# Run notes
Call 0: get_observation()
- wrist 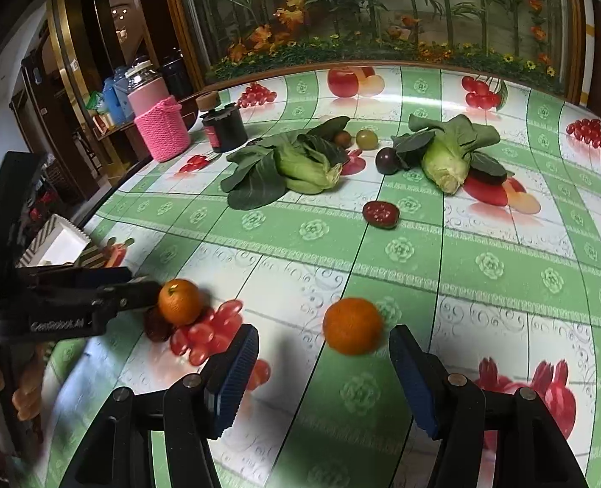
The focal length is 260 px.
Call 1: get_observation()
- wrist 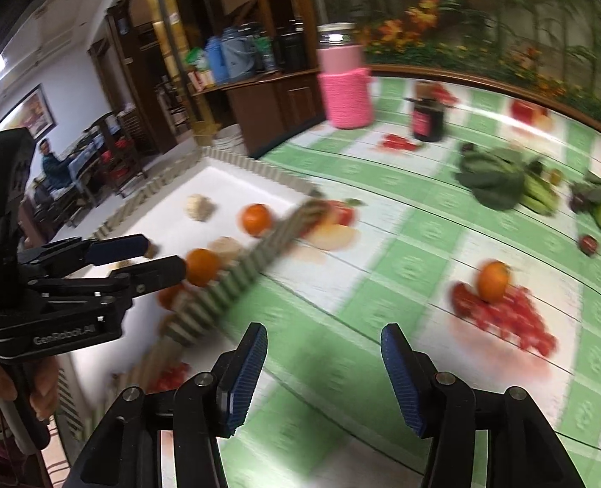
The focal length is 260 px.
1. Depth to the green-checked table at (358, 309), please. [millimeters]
182 millimetres
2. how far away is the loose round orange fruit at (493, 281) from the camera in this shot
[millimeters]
141 millimetres
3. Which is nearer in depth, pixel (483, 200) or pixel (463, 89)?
pixel (483, 200)
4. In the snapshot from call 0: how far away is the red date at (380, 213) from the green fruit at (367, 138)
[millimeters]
131 millimetres
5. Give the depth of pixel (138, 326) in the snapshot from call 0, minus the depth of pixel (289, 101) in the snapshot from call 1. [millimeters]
-1110 millimetres
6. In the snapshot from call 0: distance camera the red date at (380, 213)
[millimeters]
179 millimetres
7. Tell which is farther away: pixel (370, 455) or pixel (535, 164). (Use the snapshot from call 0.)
pixel (535, 164)
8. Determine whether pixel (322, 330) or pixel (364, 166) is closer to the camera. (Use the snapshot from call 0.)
pixel (322, 330)
